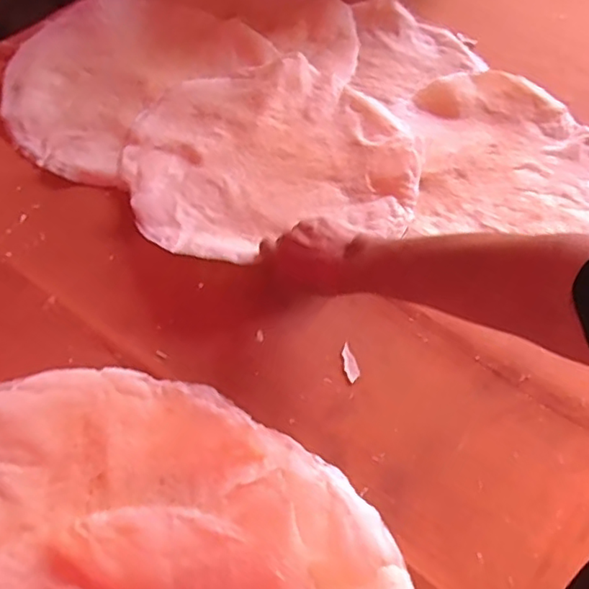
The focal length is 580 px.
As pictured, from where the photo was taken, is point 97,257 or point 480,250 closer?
point 480,250

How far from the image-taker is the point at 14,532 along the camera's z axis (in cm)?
46.0

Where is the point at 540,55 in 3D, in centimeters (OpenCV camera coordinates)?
(37.8, -36.8, 88.6)

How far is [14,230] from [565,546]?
0.644 m

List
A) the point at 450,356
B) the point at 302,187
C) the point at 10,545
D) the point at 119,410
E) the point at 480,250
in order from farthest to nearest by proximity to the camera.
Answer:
the point at 302,187
the point at 450,356
the point at 119,410
the point at 10,545
the point at 480,250

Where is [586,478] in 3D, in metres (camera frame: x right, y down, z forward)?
(0.277, 0.175, 0.547)

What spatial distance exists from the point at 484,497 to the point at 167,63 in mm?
676

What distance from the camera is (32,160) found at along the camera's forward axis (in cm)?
69.8

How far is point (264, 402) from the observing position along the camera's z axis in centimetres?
56.3

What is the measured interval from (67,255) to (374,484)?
1.335 ft

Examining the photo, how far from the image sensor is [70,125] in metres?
0.726

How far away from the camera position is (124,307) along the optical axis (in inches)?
24.12

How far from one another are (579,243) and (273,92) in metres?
0.521

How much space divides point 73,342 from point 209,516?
0.776 feet

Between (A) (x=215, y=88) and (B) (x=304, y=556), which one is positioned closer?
(B) (x=304, y=556)

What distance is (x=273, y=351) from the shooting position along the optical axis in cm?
59.5

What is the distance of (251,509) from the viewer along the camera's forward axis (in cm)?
47.4

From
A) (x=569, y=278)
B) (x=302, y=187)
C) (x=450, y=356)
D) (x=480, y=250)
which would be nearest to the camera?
(x=569, y=278)

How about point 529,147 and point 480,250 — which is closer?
point 480,250

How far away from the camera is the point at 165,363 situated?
0.580 metres

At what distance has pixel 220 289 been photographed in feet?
2.073

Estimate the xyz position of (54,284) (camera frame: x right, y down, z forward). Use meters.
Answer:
(-0.257, -0.010, 0.617)

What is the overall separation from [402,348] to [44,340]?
0.370m
